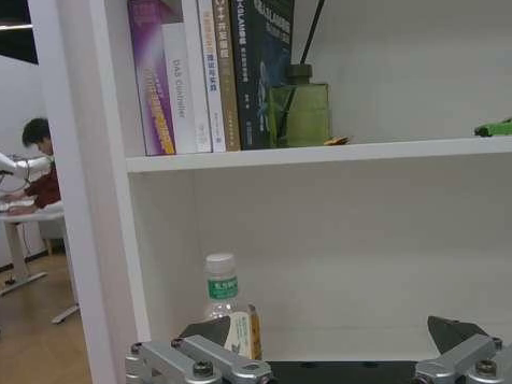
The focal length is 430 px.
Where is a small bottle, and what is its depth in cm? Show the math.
Position in the image: (298, 103)
Edges: (269, 105), (328, 105)
Size in the image = 328 - 269 = 59 px
Real size ≈ 8.7 cm
Distance = focal length × real size / size in the image = 430 × 8.7 / 59 = 63.4 cm
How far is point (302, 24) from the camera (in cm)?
70.8
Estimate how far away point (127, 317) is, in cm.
84.6
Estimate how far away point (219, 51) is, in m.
0.546
